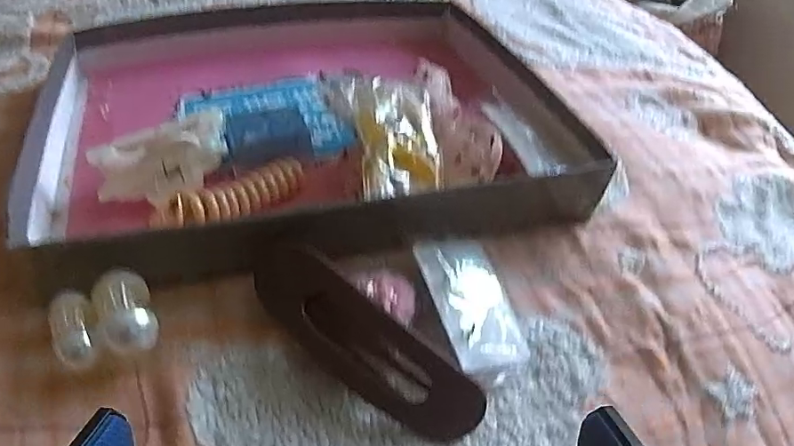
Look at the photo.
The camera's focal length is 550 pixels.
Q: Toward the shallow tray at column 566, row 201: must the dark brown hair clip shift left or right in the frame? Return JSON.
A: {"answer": "right"}
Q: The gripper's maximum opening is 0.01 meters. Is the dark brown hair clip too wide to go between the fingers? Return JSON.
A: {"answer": true}
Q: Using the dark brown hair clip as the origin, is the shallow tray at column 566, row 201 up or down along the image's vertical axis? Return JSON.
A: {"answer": "up"}
